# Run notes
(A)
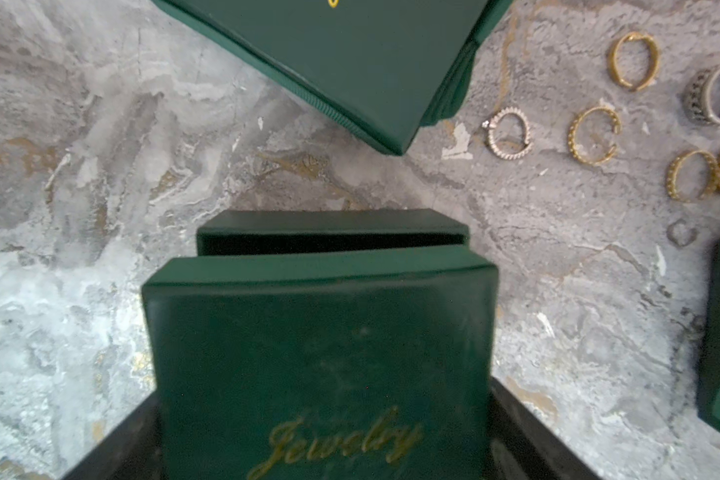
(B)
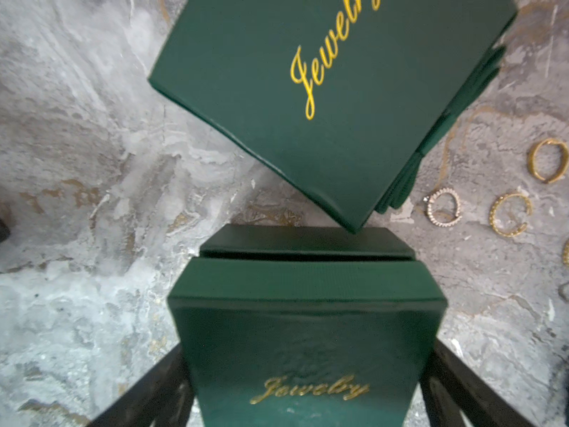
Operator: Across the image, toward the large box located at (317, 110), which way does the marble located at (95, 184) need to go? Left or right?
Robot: right
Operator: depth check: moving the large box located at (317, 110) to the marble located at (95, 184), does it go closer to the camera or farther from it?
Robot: farther
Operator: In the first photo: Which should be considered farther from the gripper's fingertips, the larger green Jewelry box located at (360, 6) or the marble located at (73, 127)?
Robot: the marble
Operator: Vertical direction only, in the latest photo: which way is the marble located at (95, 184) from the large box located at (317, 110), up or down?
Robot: down
